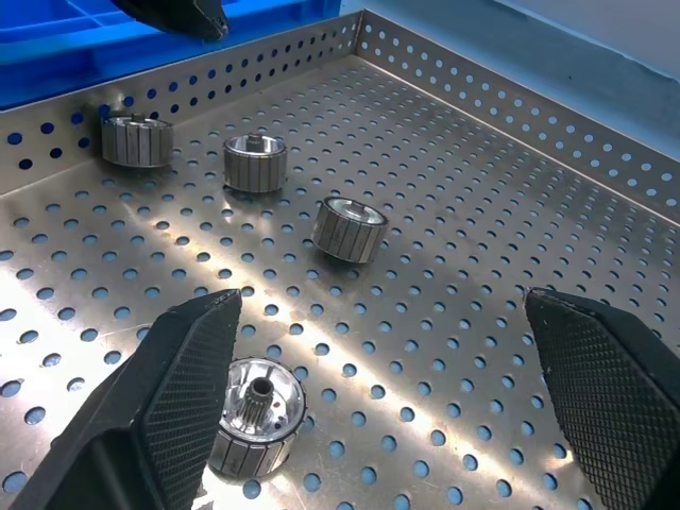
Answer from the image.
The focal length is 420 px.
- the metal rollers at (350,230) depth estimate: 222 millimetres
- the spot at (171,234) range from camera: 231 millimetres
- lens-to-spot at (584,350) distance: 78 millimetres
